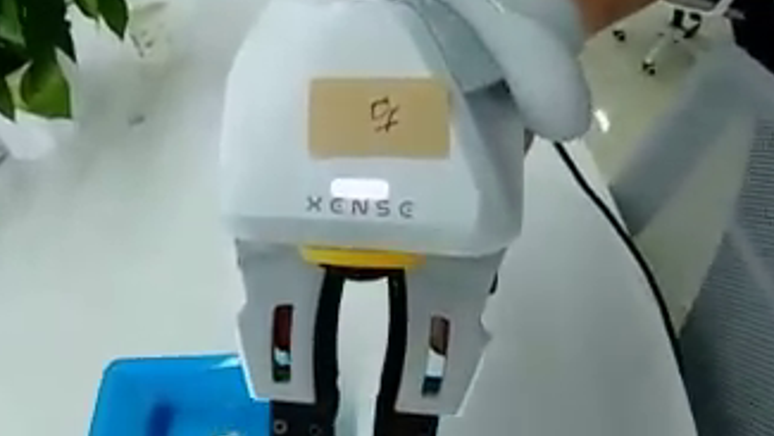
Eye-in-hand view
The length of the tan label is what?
1.0 in
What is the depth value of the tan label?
3.6 in
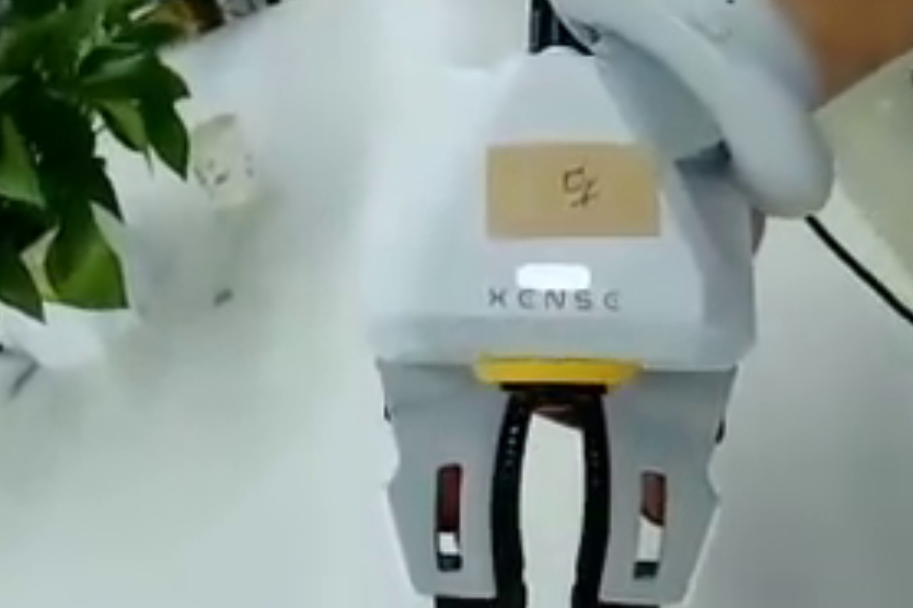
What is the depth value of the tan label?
3.9 in
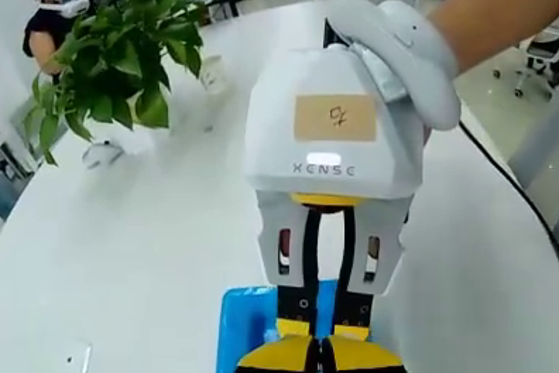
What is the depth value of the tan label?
3.6 in
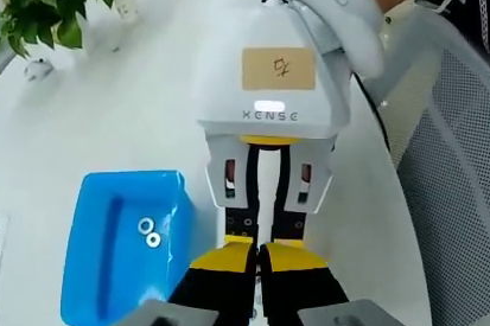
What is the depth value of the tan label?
3.4 in
